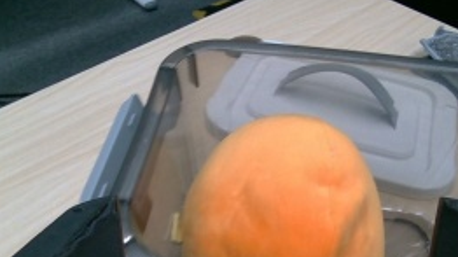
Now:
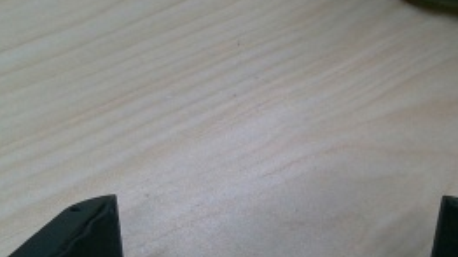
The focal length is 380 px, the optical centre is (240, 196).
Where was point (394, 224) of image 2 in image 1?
out of view
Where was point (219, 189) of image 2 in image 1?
out of view
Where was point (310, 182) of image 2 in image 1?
out of view
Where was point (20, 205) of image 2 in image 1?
out of view
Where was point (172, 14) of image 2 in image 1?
out of view
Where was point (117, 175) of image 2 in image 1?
out of view
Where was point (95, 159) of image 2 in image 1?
out of view
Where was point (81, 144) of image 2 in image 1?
out of view
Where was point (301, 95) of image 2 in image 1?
out of view
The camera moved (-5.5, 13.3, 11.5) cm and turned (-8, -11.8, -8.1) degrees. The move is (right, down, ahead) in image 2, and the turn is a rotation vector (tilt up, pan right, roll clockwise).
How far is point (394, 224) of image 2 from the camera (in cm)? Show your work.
Same point in image 1: out of view, so can't triangulate
Depth by eye ≈ 10.8 cm
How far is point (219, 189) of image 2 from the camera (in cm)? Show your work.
Same point in image 1: out of view, so can't triangulate
Depth by eye ≈ 11.6 cm
